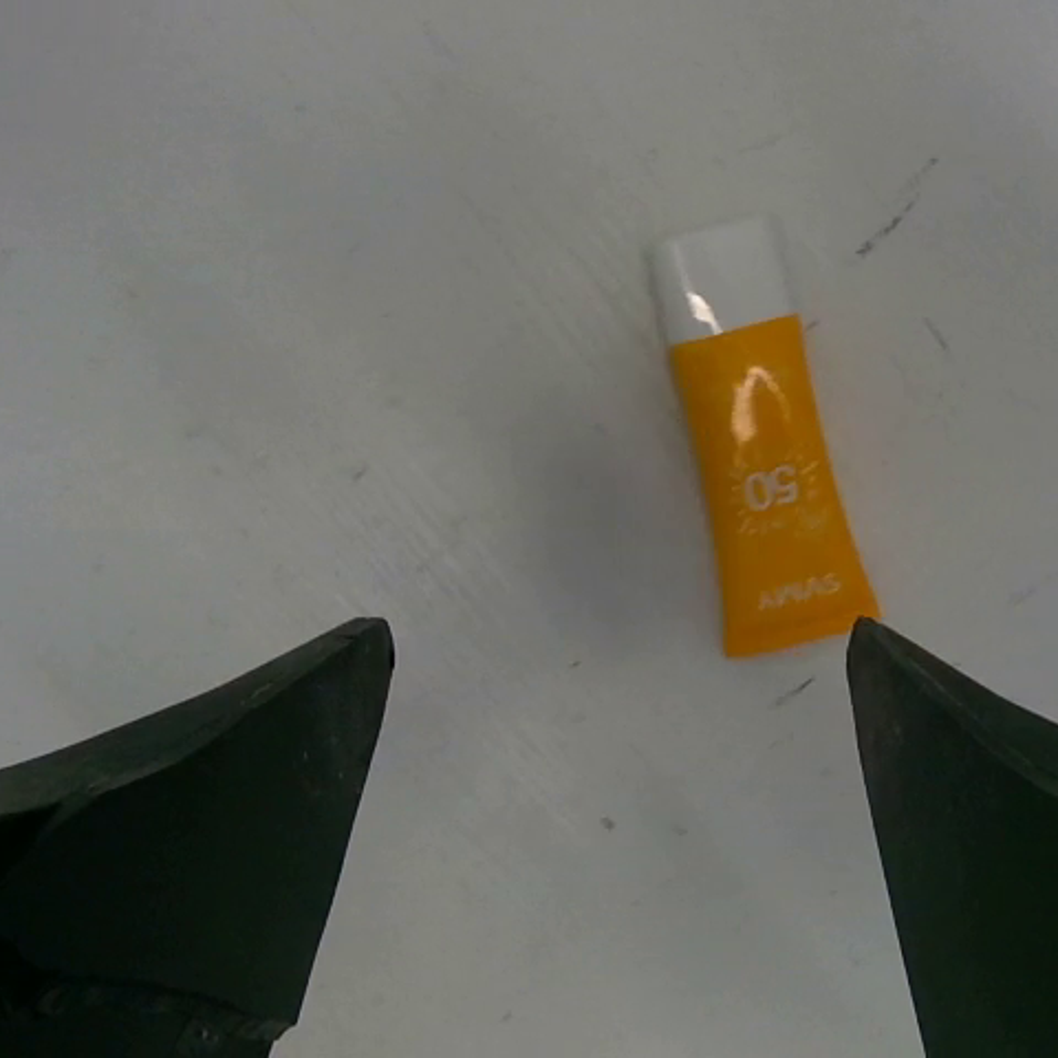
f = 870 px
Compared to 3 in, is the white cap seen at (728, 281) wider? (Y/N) N
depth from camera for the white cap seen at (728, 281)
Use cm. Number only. 21.8
